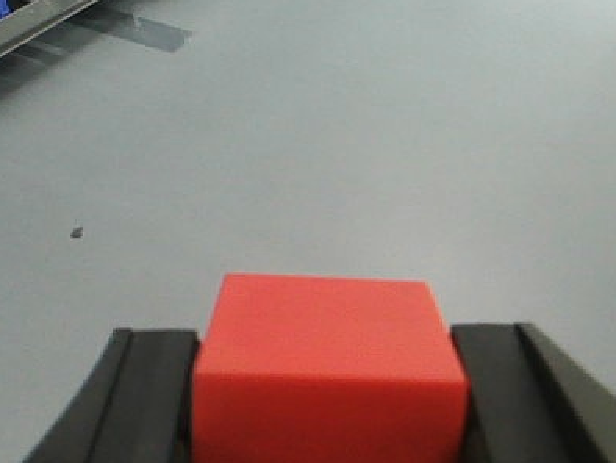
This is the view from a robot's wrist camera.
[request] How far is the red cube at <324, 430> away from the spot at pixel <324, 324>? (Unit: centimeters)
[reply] 1.5 centimeters
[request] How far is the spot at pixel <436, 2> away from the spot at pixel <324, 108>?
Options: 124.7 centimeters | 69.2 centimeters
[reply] 69.2 centimeters
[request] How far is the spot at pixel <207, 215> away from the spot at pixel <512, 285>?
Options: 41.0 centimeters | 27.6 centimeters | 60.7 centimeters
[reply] 60.7 centimeters
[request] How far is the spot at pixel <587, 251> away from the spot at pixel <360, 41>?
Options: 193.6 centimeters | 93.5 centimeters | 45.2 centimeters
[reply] 93.5 centimeters
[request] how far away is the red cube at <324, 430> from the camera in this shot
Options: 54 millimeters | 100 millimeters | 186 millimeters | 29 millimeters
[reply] 100 millimeters
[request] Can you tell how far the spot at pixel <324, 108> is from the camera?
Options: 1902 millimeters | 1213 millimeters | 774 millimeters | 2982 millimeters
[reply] 1902 millimeters
